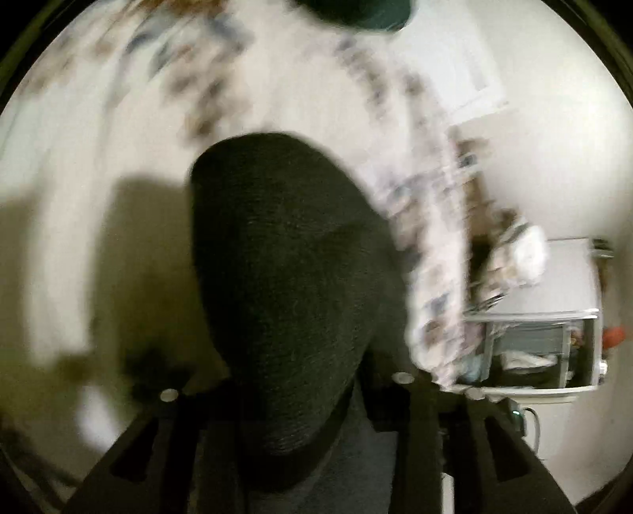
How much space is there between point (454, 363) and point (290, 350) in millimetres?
722

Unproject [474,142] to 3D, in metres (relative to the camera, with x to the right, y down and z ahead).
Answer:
(1.133, -0.937, 1.354)

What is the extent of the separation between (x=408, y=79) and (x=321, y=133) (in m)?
0.641

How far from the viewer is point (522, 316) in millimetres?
1913

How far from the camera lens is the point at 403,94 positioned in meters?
0.459

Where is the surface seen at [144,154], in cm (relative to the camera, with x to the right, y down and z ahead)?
(-9.4, -6.1, 9.2)

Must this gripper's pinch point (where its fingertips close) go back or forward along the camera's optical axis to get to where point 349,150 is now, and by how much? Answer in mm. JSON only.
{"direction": "forward", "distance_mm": 110}

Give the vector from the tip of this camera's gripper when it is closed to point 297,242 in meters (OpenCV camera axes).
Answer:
(-0.008, -0.044, -0.048)

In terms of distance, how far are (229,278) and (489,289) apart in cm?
197.5

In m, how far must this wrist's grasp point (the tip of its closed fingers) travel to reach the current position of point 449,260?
0.535

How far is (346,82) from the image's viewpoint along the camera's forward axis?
0.256 m

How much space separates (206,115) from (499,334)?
3.723 m

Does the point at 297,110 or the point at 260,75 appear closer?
the point at 260,75

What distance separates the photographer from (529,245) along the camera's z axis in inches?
55.35

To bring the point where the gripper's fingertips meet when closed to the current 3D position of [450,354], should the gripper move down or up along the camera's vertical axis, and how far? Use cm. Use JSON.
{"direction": "down", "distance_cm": 19.5}

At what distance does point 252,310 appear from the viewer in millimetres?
71

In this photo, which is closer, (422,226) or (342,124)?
(342,124)

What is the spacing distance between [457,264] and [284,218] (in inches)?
27.10

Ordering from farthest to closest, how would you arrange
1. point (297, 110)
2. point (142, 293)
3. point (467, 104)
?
point (467, 104) > point (297, 110) > point (142, 293)

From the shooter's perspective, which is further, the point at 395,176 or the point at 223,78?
the point at 395,176

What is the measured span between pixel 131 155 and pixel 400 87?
0.614 m

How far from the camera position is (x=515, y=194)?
1646 mm

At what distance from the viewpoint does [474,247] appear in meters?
1.867

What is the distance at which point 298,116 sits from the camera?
0.602ft

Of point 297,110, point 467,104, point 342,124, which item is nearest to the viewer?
point 297,110

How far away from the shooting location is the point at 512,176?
4.891 ft

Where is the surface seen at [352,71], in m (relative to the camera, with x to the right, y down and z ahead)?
(0.046, -0.296, 0.272)
